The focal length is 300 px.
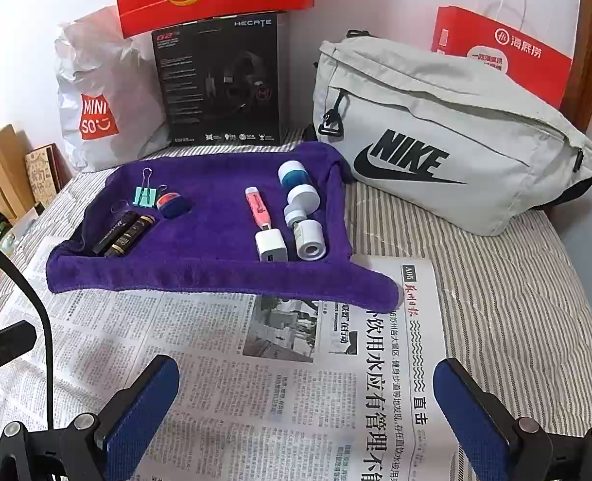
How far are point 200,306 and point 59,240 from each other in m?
0.289

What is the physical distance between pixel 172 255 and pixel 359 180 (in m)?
0.262

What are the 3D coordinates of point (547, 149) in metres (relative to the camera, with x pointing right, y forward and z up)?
(0.281, 0.238, 0.114)

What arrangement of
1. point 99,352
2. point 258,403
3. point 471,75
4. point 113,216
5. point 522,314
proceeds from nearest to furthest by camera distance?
point 258,403, point 99,352, point 522,314, point 471,75, point 113,216

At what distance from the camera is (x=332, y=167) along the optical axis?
0.376 metres

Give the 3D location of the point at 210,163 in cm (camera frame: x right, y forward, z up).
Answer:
(-12.3, 41.2, 11.3)

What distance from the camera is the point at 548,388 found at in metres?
0.185

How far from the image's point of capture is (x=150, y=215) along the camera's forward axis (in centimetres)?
35.4

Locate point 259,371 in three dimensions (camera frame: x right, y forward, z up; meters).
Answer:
(-0.031, 0.224, -0.105)

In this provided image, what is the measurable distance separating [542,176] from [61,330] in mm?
574

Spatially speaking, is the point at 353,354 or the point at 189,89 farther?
the point at 189,89

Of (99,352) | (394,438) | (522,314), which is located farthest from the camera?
(522,314)

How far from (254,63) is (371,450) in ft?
1.619

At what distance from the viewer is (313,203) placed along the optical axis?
34.7 centimetres

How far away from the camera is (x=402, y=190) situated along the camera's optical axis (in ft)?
1.198

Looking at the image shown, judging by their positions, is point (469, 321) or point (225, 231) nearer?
point (469, 321)

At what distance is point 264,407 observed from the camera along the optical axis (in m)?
0.200

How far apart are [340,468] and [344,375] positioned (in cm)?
7.7

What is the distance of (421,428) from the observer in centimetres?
17.8

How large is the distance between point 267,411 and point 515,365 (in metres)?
0.233

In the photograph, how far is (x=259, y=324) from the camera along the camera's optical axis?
0.258 m

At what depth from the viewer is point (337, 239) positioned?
0.281m

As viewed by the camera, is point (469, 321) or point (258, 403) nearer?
point (258, 403)
